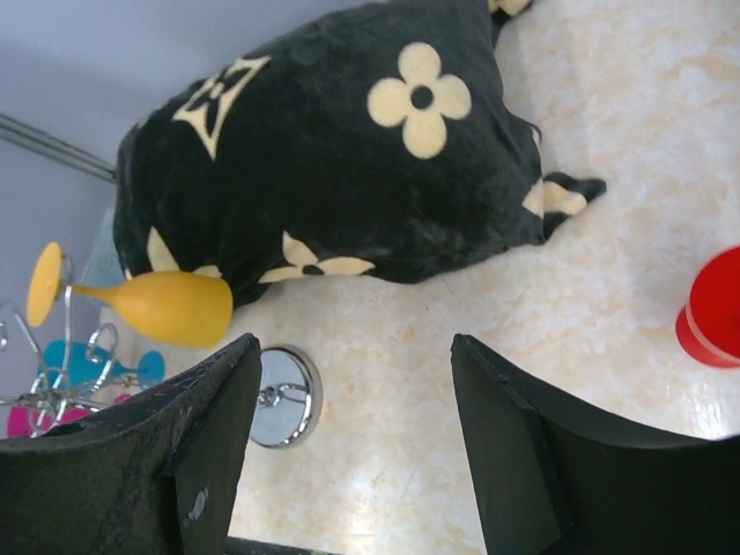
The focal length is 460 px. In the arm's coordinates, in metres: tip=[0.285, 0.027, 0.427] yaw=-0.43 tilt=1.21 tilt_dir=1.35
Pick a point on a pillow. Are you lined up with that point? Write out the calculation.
Pillow: pixel (359, 147)
Going straight down, the gripper lands at: (533, 392)
Error right in the image ≈ -0.121 m
Error up in the image ≈ 0.234 m
Image right, in the arm's axes = (cos(yaw), sin(yaw)) = (cos(-0.43), sin(-0.43)) = (0.909, -0.417)
Image up, in the arm's axes = (-sin(yaw), cos(yaw)) = (0.417, 0.909)
Move = error right × image right + error up × image up = -0.121 × (0.909, -0.417) + 0.234 × (0.417, 0.909) = (-0.012, 0.263) m
New position = tip + move = (0.285, 0.027) + (-0.012, 0.263) = (0.273, 0.290) m
Distance to move = √((-0.012)² + 0.263²) = 0.263 m
Lined up (within 0.02 m)? 0.263 ≥ 0.02, so no
